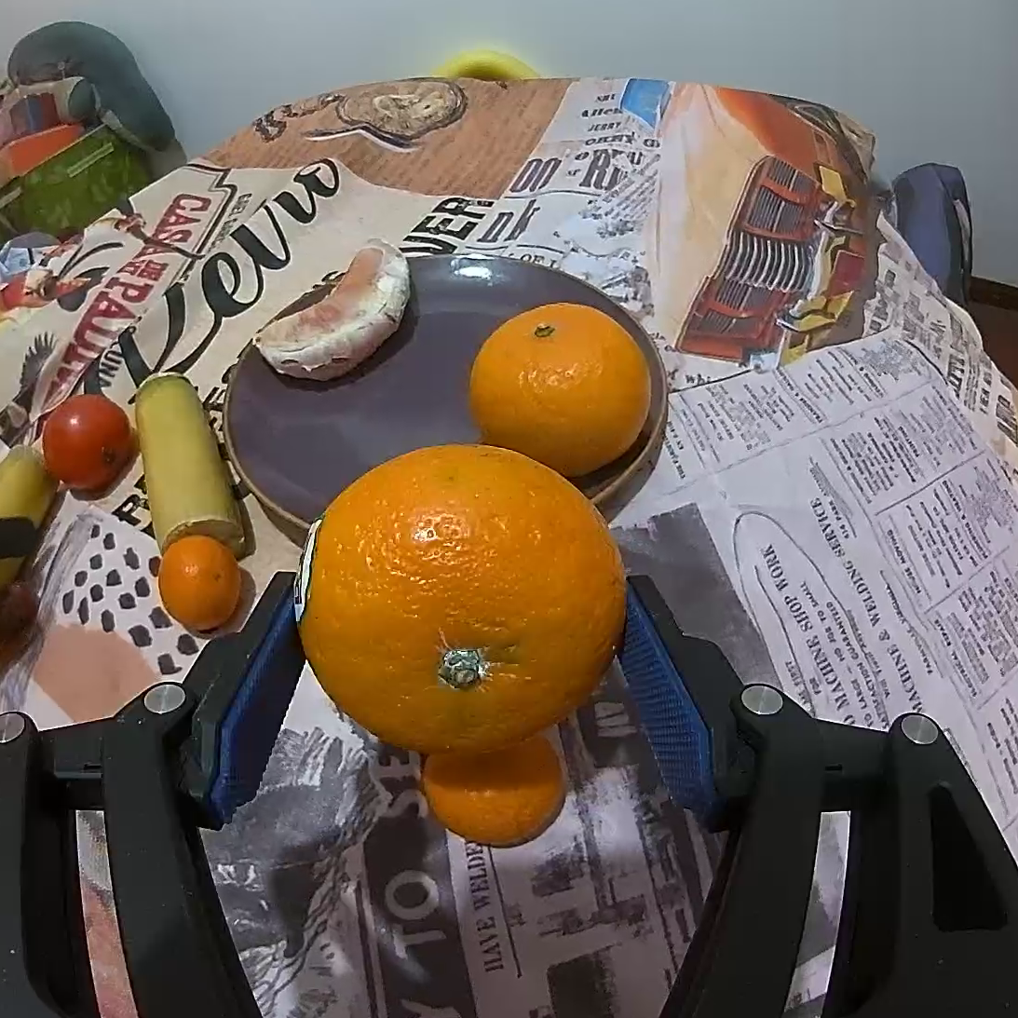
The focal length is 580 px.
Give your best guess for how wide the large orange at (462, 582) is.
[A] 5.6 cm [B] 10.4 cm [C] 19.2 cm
[A]
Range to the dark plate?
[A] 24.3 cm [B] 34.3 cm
[A]
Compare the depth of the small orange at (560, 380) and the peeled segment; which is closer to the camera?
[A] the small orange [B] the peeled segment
[A]
